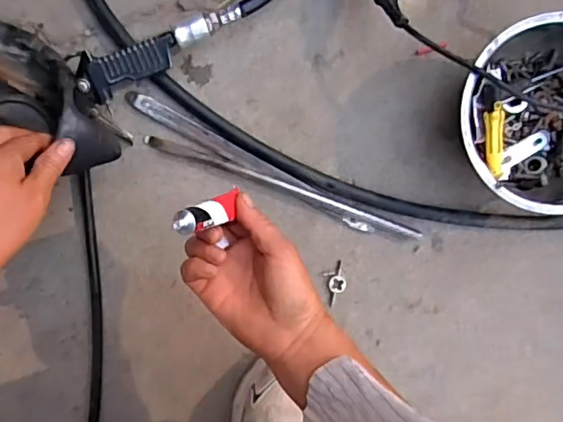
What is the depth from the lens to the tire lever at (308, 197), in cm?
58.6
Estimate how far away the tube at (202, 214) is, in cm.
40.7
